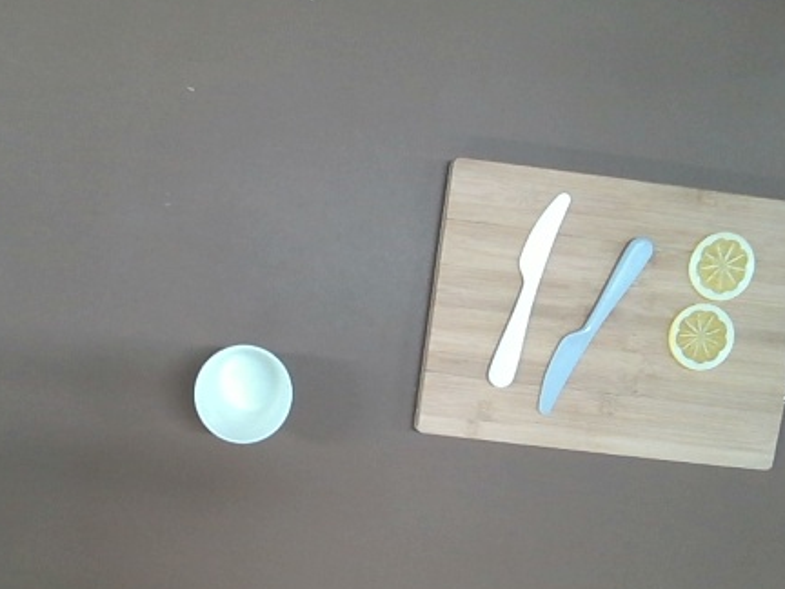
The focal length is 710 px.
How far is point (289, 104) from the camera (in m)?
0.599
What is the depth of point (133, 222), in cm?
60.8
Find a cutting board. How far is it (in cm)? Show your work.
Pixel: (629, 402)
Opposite edges: (601, 451), (636, 182)
Size in the image = sqrt((636 - 601)**2 + (451 - 182)**2) = 271 px
True size ~ 23.8 cm
Depth = focal length * true size / size in the image = 710 * 23.8 / 271 = 62.4 cm
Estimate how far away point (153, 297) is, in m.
0.617
